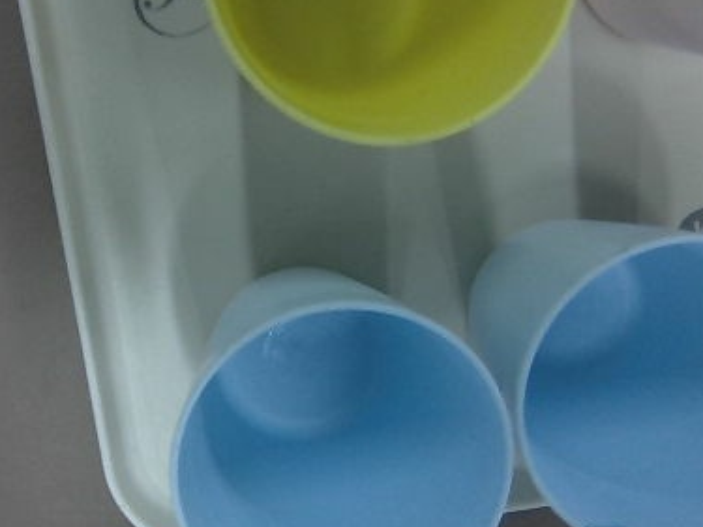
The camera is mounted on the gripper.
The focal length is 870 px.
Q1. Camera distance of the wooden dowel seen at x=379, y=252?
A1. This photo doesn't show any wooden dowel.

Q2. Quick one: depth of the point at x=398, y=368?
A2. 262 mm

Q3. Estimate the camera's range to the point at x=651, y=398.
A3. 259 mm

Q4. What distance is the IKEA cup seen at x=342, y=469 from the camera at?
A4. 253 mm

